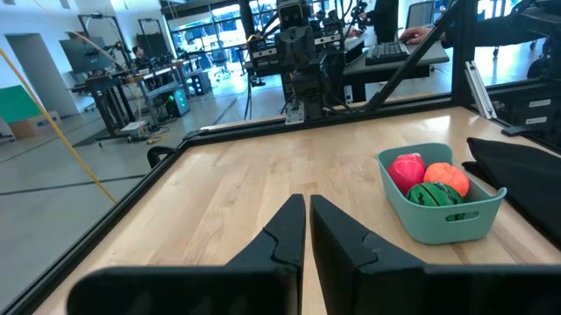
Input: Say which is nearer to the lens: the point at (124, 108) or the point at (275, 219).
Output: the point at (275, 219)
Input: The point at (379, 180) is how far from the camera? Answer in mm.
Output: 465 mm
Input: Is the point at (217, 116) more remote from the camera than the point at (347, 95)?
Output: yes
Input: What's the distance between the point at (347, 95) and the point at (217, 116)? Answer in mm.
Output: 2979 mm
